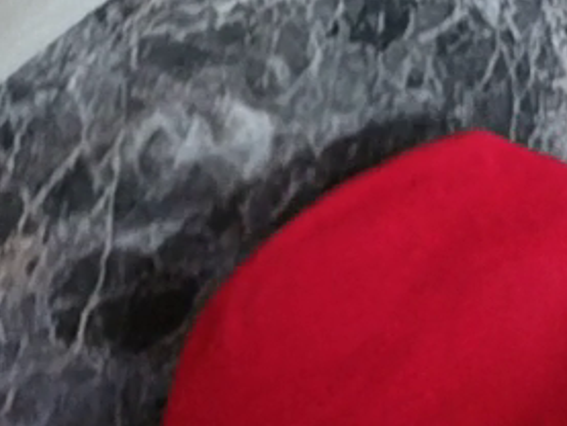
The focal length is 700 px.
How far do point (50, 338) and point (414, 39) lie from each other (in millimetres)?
70

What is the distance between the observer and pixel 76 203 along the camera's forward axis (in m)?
0.09

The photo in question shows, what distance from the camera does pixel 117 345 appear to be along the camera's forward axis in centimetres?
9.4

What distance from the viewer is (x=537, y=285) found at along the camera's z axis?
3.93 inches

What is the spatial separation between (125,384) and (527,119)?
75mm

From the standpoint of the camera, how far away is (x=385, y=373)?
0.306ft

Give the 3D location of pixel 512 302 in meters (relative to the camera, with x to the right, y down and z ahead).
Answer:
(0.033, 0.013, 0.099)

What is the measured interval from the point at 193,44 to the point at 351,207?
32 millimetres

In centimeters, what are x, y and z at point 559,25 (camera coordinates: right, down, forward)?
(4.8, -3.2, 11.2)

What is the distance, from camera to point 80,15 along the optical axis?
92 mm

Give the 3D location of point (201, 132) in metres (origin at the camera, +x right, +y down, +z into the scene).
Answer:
(-0.011, -0.011, 0.097)

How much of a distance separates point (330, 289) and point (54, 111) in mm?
45

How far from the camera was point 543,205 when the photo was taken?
0.10 metres

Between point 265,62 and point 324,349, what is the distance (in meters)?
0.04

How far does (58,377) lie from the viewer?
0.09m

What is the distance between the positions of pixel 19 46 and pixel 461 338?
7.1 cm

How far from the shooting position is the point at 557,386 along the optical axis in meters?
0.10

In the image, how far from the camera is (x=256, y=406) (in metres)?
0.09
